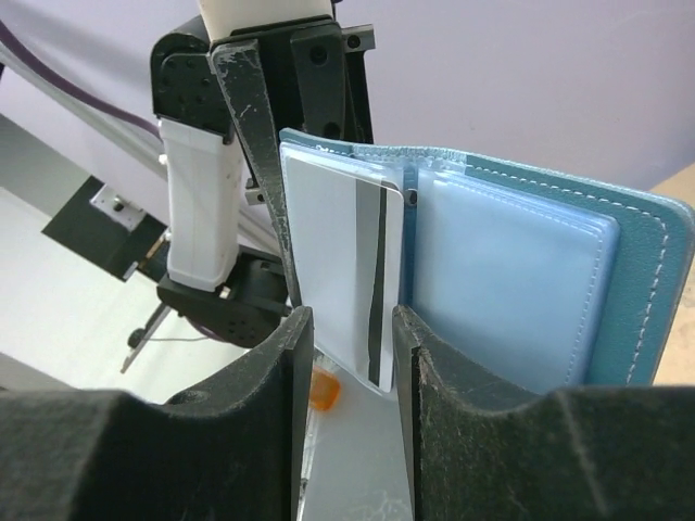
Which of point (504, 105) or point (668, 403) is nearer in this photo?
point (668, 403)

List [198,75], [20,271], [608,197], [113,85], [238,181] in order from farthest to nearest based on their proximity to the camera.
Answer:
[20,271] → [113,85] → [238,181] → [198,75] → [608,197]

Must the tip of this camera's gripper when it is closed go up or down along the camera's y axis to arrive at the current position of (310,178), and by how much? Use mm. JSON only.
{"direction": "up", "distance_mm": 47}

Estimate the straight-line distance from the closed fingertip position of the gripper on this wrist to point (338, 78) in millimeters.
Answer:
106

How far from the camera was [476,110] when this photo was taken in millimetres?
588

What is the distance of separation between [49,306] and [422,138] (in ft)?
8.492

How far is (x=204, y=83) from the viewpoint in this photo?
10.90 inches

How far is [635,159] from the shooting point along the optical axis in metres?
0.592

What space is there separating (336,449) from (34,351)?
2232 millimetres

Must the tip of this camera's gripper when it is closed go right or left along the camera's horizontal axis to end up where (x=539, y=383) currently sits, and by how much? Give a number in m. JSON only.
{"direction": "right", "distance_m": 0.053}

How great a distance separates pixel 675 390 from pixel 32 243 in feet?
10.300

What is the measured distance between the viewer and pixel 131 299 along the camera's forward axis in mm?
2755

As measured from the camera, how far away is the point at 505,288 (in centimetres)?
11.6

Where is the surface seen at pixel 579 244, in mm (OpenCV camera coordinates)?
(53, -5, 100)

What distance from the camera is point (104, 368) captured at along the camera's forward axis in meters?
2.434

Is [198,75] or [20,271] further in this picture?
[20,271]

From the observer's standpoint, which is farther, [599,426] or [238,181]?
[238,181]

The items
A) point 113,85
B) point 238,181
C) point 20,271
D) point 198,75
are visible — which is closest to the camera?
point 198,75

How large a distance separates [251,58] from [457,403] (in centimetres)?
17.2

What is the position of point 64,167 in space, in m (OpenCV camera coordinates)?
(-1.739, -0.591, 2.525)

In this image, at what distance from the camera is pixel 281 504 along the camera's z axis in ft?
0.274

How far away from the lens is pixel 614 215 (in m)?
0.093

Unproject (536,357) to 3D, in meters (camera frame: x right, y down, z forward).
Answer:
(0.050, 0.025, 0.117)

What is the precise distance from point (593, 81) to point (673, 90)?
0.099m

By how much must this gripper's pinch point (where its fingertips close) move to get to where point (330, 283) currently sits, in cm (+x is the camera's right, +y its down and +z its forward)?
(-0.8, -0.9, 1.6)

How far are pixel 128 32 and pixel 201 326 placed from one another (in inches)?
17.09

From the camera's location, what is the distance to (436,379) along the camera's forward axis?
82mm
